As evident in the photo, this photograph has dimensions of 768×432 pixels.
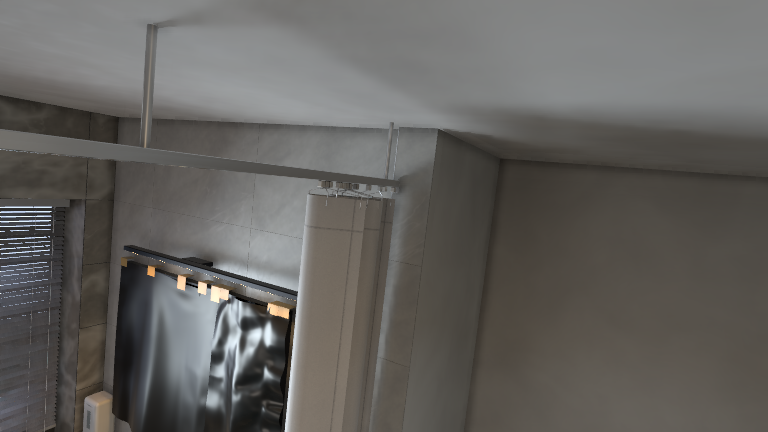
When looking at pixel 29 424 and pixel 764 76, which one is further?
pixel 29 424

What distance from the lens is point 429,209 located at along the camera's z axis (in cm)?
116.6

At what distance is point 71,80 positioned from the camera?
1024 millimetres

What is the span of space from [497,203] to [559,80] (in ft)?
4.351

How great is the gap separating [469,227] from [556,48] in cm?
114.0

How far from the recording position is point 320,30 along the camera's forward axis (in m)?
0.473

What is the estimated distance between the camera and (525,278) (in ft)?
5.923

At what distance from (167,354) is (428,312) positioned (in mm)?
1167

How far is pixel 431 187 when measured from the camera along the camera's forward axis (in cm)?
115.6

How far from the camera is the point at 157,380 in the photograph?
1.733 metres

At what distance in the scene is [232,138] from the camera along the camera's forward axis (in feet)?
5.177

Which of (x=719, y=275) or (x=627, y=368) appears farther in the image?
(x=627, y=368)

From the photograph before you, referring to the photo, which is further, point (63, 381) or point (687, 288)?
point (63, 381)

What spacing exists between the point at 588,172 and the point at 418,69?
53.11 inches

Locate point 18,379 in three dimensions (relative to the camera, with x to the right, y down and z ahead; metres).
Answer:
(-1.615, 0.722, 1.817)

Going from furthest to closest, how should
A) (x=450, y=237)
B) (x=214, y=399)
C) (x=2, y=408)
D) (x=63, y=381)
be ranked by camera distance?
1. (x=63, y=381)
2. (x=2, y=408)
3. (x=214, y=399)
4. (x=450, y=237)

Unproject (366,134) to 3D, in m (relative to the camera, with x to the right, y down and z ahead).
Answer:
(-0.055, -0.258, 1.302)

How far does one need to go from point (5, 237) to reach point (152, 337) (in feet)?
2.406

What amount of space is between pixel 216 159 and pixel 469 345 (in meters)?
1.501

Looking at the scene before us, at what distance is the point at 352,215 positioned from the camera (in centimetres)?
91.0

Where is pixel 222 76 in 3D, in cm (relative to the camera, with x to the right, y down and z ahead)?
(-30.7, -26.5, 78.0)

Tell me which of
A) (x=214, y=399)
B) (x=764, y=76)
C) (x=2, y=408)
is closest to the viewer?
(x=764, y=76)

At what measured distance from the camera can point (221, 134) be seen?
1.605 metres
